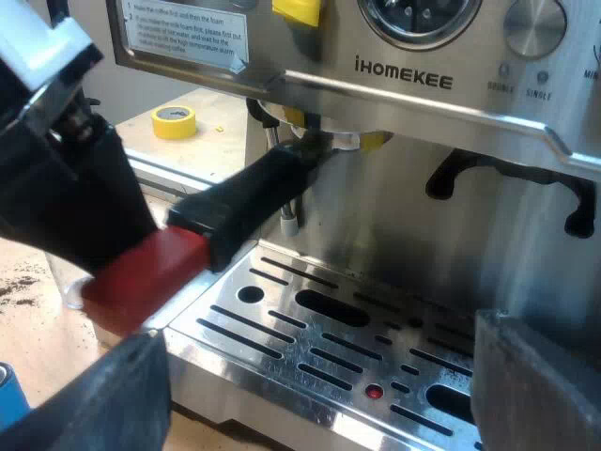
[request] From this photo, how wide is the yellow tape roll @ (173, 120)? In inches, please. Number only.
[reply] 2.1
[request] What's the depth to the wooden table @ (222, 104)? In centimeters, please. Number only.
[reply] 83.3
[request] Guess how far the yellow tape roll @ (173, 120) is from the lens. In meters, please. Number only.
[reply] 0.723
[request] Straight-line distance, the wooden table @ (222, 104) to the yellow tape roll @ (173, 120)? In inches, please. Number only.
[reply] 5.0
